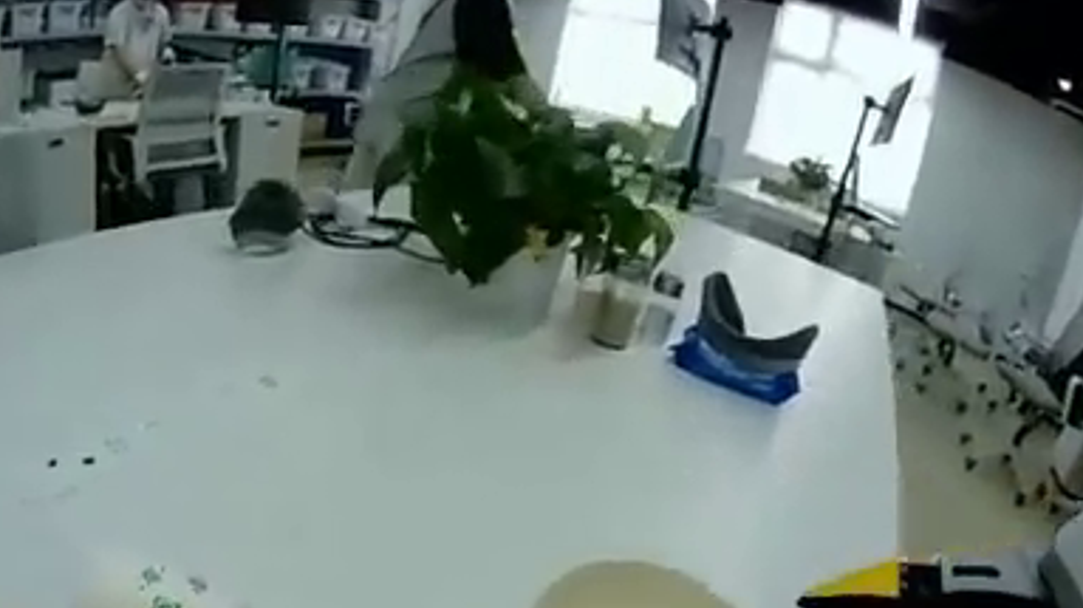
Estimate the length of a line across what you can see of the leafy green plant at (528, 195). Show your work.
Physical size: about 37.1 cm
Endpoints: (401, 139), (662, 254)
Size in the image = sqrt((662 - 401)^2 + (254 - 139)^2) = 285 px
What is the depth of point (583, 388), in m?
0.67
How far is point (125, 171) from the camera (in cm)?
237.4
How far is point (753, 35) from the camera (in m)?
4.75
